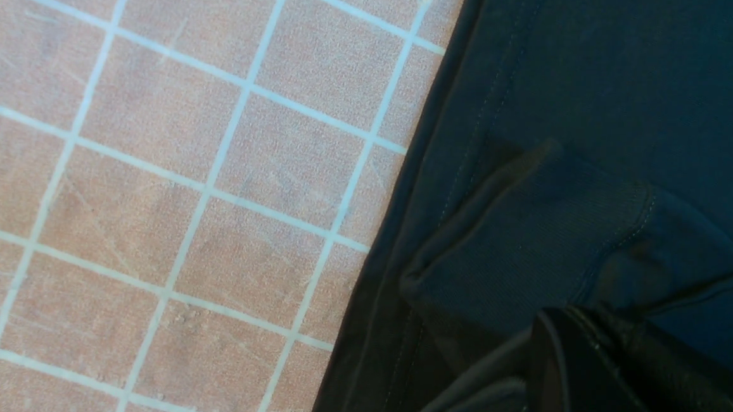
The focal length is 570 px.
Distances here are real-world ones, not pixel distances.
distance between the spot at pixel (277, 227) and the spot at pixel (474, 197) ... 7cm.
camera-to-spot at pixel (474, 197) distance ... 21cm.
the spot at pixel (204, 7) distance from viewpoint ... 20cm.
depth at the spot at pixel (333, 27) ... 20cm.
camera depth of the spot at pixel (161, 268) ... 20cm.
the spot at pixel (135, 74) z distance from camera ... 20cm.
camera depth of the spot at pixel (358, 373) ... 22cm.
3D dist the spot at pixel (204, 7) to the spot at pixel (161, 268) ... 9cm.
